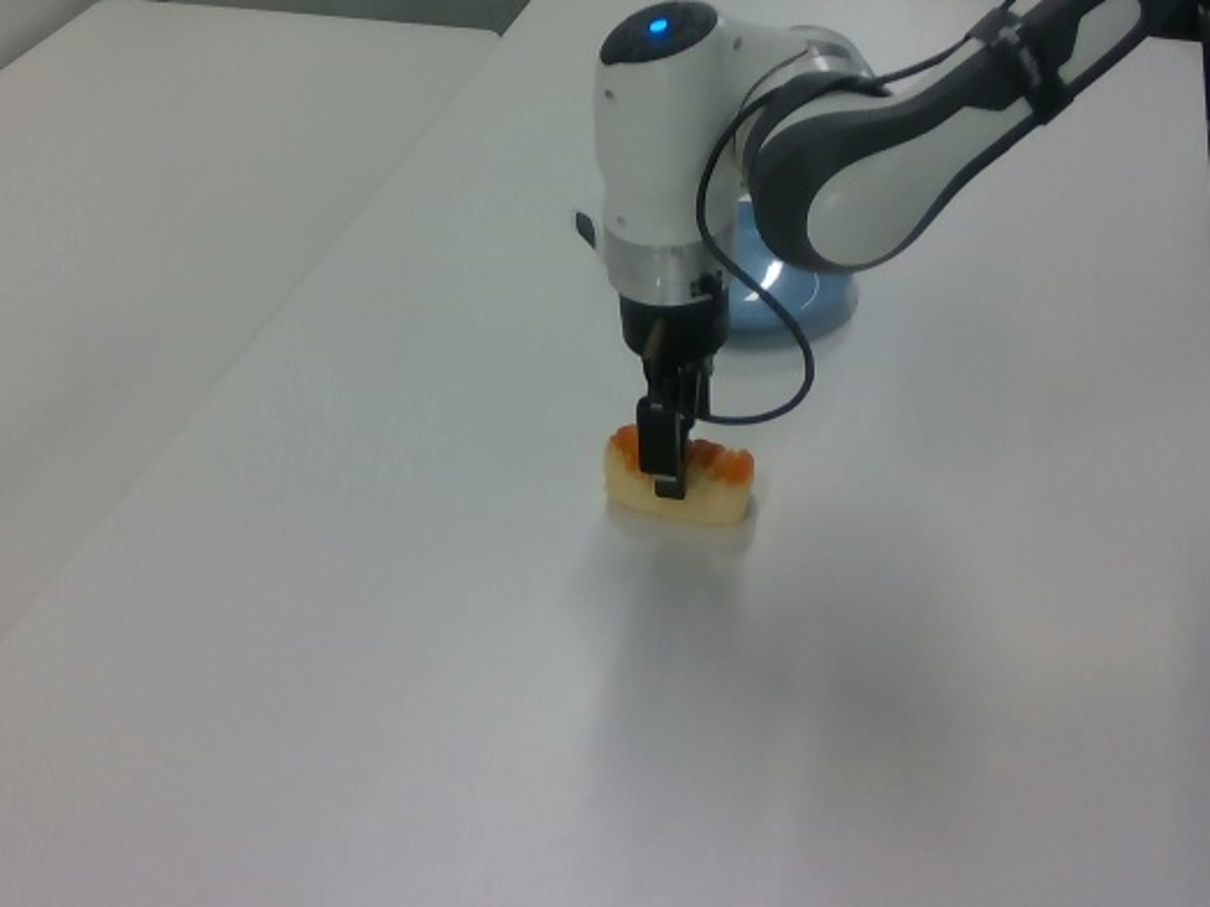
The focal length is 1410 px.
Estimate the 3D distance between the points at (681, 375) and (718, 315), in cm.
4.9
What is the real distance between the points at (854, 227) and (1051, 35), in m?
0.14
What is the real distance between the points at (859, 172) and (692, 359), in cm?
21.6
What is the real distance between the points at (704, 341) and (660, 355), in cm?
3.0
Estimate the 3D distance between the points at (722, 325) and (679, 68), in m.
0.20
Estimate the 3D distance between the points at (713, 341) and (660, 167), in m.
0.15
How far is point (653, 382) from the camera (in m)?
0.96
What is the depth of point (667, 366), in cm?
94.7
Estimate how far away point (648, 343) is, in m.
0.94
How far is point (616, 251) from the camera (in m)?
0.90
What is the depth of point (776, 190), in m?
0.79
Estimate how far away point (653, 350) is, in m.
0.94
